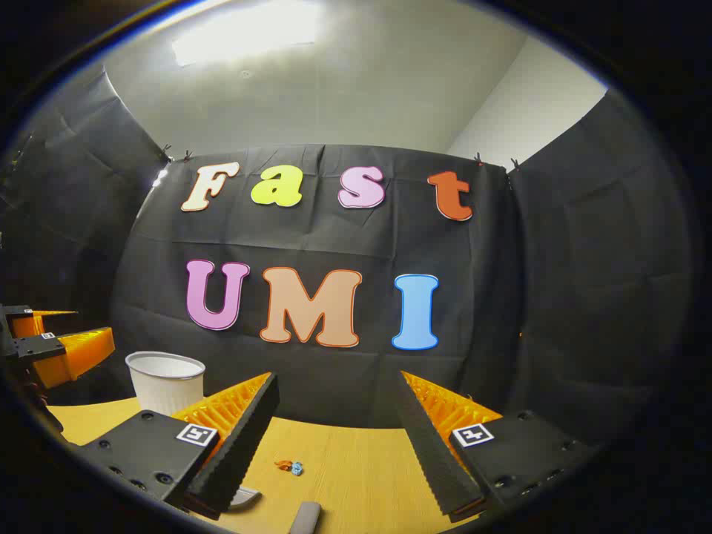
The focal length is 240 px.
### Which of the two, the point at (x=333, y=457) or the point at (x=368, y=203), is further from the camera?
the point at (x=368, y=203)

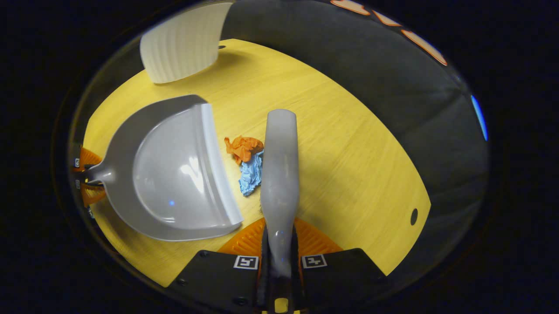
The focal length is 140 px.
### Which of the two, the point at (x=275, y=267) or the point at (x=270, y=140), is further from the camera?
the point at (x=270, y=140)

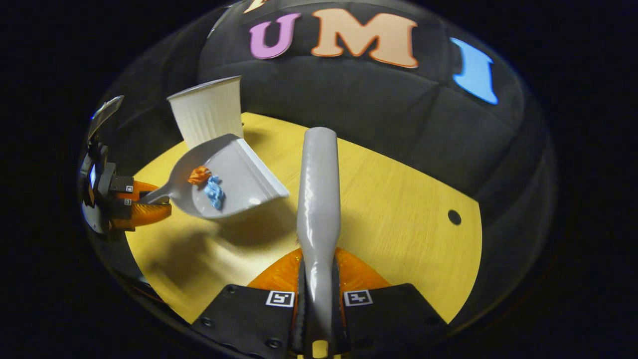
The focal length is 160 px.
### Which of the two, the point at (x=336, y=299) or the point at (x=290, y=275), is further from the camera?
the point at (x=290, y=275)

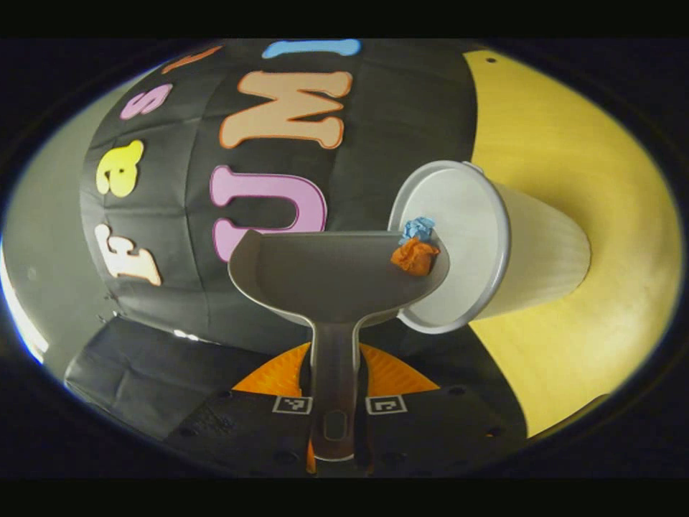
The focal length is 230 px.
### Which of the two, the point at (x=365, y=349) or the point at (x=413, y=389), is further from the camera?
the point at (x=365, y=349)

